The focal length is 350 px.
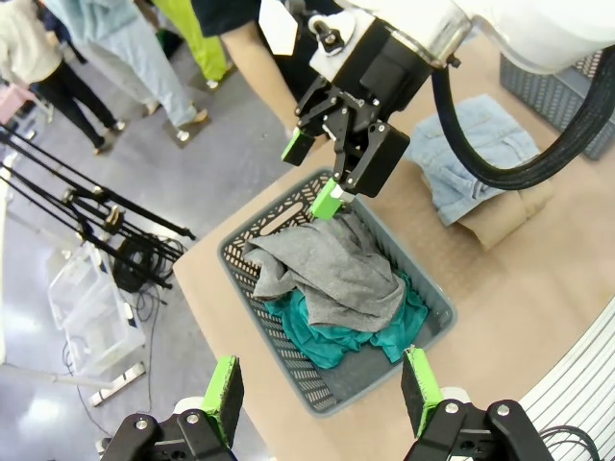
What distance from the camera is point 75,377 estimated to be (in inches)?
53.59

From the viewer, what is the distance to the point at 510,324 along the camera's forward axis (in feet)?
1.52

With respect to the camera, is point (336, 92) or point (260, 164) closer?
point (336, 92)

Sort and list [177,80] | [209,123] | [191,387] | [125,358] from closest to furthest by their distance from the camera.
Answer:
[191,387]
[125,358]
[177,80]
[209,123]

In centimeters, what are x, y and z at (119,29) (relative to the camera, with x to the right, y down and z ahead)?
(-92.6, -101.2, 133.9)

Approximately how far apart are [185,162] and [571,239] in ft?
6.78

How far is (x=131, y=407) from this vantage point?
156.1 cm

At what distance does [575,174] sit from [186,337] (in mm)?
1685

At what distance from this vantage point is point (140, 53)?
1.53 meters

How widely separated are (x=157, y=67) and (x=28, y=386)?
2.47 meters

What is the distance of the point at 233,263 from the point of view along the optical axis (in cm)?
55.6

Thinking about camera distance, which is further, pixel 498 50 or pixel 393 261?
pixel 498 50

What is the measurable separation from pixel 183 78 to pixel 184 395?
7.535ft

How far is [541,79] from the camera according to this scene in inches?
19.42

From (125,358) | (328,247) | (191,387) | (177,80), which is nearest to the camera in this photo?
(328,247)

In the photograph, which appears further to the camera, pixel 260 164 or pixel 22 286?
pixel 22 286

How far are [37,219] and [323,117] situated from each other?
10.204 feet

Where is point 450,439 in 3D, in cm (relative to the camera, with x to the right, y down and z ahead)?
(3.8, 5.4, 7.5)

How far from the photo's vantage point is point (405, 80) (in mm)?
239

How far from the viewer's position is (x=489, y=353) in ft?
1.51

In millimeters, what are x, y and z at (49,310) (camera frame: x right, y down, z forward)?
(-1910, 574, 2046)

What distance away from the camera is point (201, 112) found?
2154 mm

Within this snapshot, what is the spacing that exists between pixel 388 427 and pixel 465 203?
0.36m
